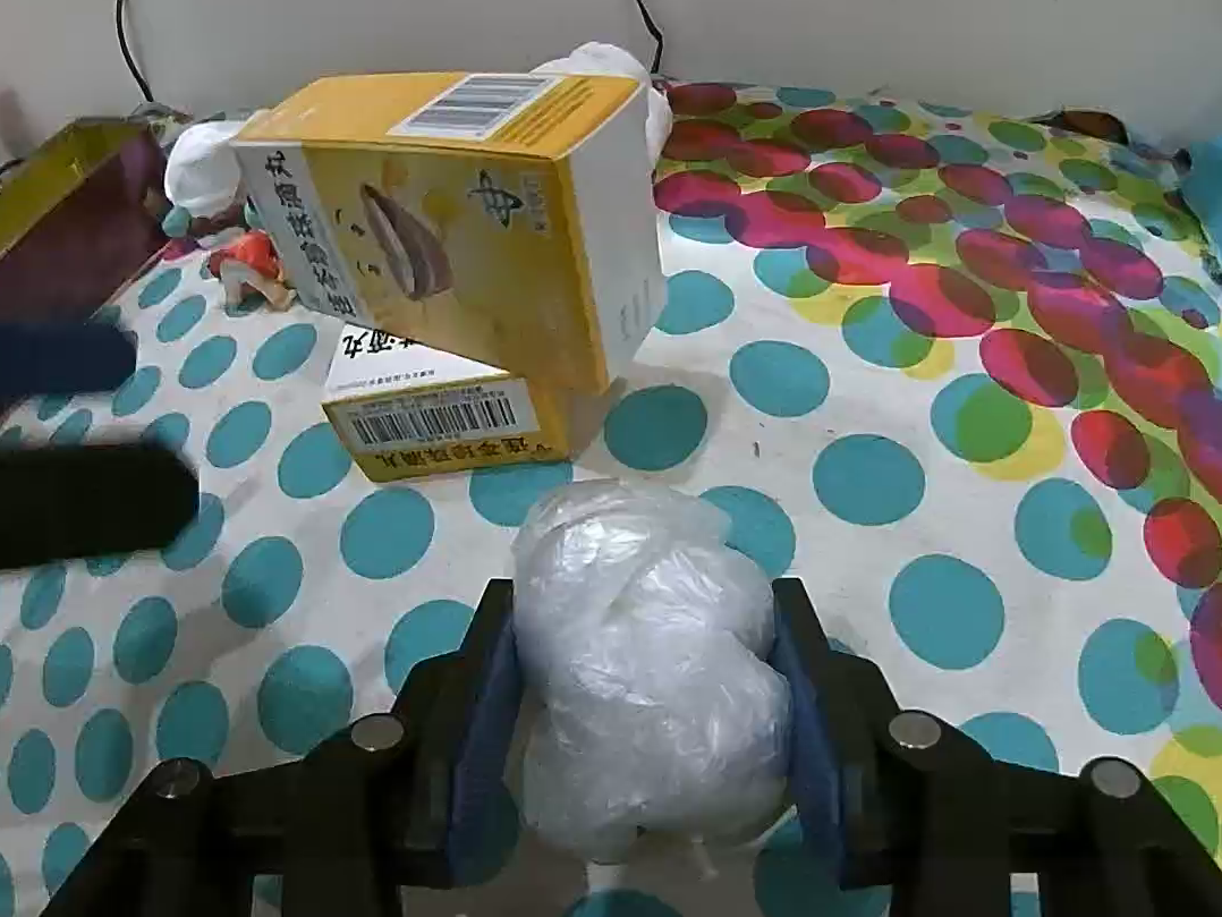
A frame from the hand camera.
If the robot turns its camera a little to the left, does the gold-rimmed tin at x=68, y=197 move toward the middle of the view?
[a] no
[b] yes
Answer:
b
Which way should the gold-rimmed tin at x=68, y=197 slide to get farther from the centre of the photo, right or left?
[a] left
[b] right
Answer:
a
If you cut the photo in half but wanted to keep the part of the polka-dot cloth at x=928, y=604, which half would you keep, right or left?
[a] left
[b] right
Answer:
b
